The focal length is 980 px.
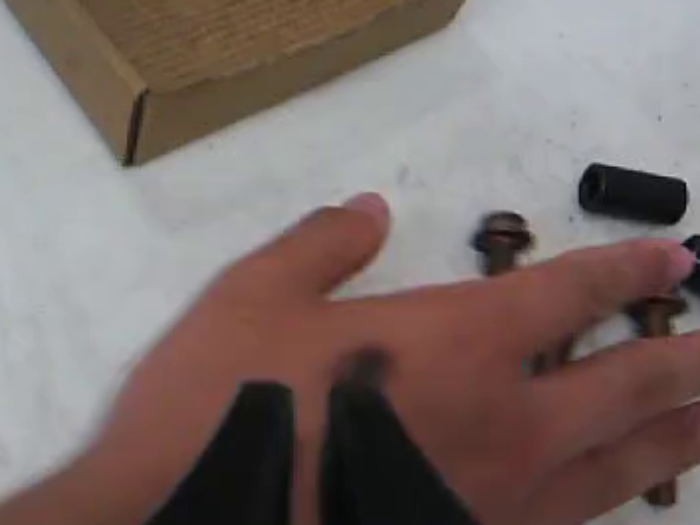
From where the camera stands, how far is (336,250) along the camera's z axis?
0.814 ft

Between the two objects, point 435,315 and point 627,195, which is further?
point 627,195

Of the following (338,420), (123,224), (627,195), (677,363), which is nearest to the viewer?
(338,420)

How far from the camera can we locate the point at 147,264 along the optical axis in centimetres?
28.7

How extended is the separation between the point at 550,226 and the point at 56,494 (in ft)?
0.680

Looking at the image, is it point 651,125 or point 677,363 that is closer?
point 677,363

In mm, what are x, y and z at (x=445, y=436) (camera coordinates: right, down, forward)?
(20, 37, 211)

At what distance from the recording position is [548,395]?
0.754 feet

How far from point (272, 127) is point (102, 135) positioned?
5.6 centimetres

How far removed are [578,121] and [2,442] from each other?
0.752 feet

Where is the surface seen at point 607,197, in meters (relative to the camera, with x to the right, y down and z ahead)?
(0.088, -0.023, 0.339)

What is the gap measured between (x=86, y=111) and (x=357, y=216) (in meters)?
0.100

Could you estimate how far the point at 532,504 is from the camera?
23.3cm

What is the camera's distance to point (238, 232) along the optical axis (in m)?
0.301

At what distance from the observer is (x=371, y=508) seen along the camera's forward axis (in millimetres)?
89

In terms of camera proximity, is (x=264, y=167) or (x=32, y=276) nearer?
(x=32, y=276)

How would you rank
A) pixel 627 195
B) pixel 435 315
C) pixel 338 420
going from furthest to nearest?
pixel 627 195 > pixel 435 315 > pixel 338 420

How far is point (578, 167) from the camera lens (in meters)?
0.355

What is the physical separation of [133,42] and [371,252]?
0.394 feet

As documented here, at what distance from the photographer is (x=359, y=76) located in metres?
0.345

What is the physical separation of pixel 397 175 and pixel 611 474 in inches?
4.88

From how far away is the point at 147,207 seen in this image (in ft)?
0.970

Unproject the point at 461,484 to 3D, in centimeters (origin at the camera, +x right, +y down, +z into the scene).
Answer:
(2.3, 4.6, 21.1)
